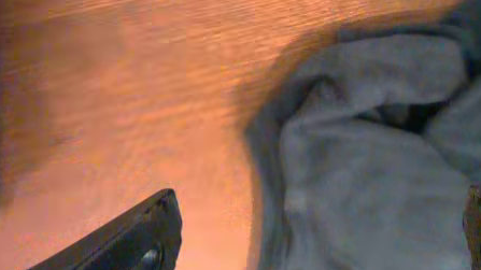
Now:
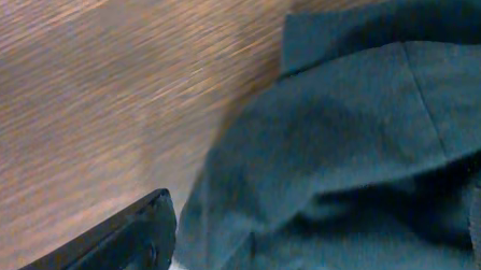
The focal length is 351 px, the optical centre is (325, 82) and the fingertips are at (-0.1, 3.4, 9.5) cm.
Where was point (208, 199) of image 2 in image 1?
[272, 104]
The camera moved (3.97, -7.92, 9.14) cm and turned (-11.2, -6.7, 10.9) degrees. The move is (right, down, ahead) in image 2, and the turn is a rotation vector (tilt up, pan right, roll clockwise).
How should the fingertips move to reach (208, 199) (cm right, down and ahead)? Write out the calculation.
In image 1: (272, 104)
Lens distortion: small
Without the rotation = (272, 104) rotated by (11.2, 6.7, -10.9) degrees = (312, 41)
Parallax in y = 41 - 199 = -158 px
Pixels from centre = 41 - 82 = -41 px
Depth = (focal length × move down - pixels from centre × move ahead) / parallax = (351 × (-7.92) - (-41) × 9.14) / (-158) = (-2779.92 - (-374.74)) / (-158) = -2405.18 / (-158) = 15.2 cm
Right of the camera = (x - centre x) × depth / focal length = (208 - 325) × 15.2 / 351 = -5.1 cm
Down from the camera = (y - centre y) × depth / focal length = (199 - 82) × 15.2 / 351 = 5.1 cm
Offset = (right, down, depth) - fingertips = (-5.1, 5.1, 15.2) - (-0.1, 3.4, 9.5) = (-5.0, 1.7, 5.7) cm
Between the fingers? no
